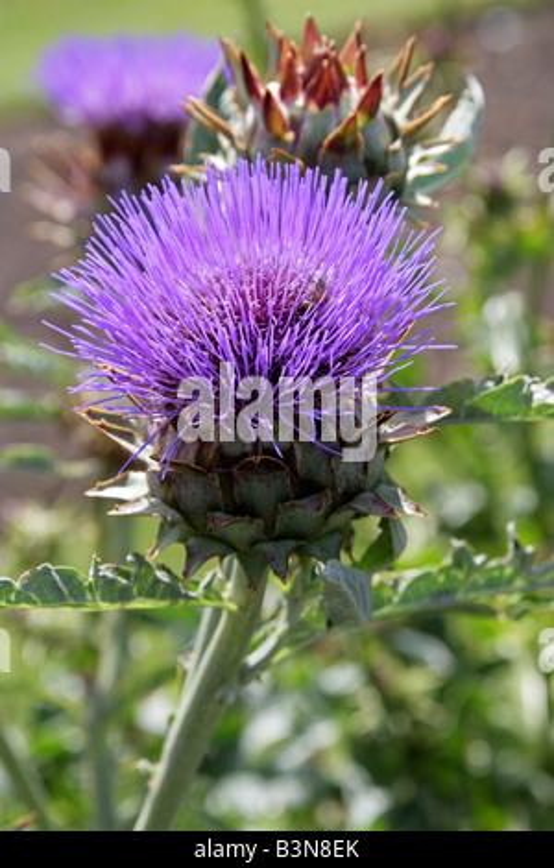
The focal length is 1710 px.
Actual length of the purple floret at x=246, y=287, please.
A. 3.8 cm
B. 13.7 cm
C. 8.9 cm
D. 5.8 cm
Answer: C
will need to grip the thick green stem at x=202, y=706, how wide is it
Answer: 1.1 cm.
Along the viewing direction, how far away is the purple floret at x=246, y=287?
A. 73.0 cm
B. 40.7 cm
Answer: B
